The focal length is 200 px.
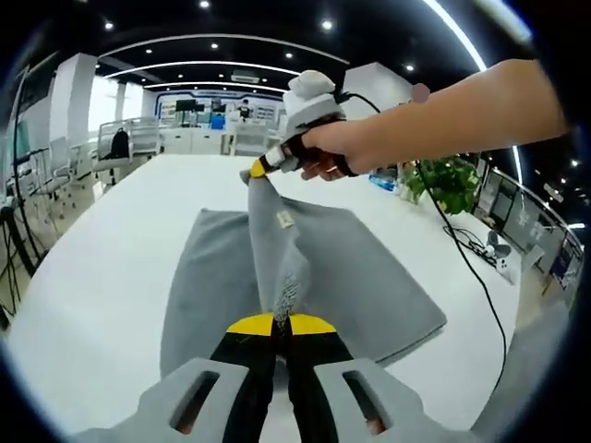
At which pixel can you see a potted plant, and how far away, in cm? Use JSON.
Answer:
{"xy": [440, 183], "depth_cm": 61.8}

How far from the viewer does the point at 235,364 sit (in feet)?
0.199

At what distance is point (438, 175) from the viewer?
2.035ft

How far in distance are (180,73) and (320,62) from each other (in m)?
4.311

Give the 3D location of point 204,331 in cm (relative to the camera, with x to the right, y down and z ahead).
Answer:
(-8.5, 10.6, 16.3)

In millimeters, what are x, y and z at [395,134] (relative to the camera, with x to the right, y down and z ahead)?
(101, -87, 152)

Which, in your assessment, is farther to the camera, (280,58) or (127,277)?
(280,58)

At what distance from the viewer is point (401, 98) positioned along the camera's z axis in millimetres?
2655

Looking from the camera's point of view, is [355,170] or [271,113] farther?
[271,113]

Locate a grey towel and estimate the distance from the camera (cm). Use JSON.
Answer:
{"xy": [342, 277], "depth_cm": 28.0}

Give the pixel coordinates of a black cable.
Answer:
[480, 277]

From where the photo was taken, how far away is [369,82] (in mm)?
2690

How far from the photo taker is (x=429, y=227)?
22.90 inches

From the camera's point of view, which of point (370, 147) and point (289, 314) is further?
point (370, 147)

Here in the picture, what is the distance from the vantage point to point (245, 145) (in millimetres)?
2443

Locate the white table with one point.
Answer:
(102,249)

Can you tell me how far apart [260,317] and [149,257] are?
22.6cm

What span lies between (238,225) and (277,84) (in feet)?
21.927

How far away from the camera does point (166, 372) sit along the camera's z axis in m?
0.111

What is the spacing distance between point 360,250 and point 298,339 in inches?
12.02

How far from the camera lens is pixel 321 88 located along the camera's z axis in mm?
207
